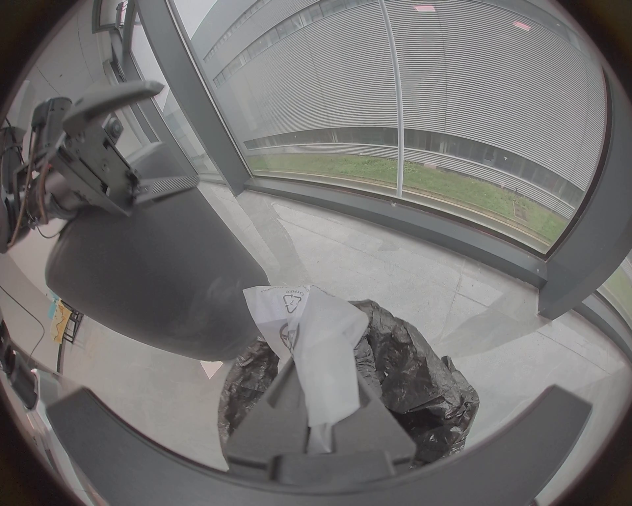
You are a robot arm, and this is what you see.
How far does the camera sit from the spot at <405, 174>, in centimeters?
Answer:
About 43.7 cm.
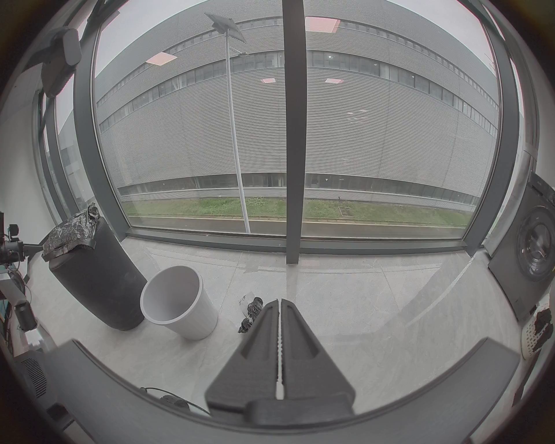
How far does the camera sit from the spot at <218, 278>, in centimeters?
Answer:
About 70.8 cm.
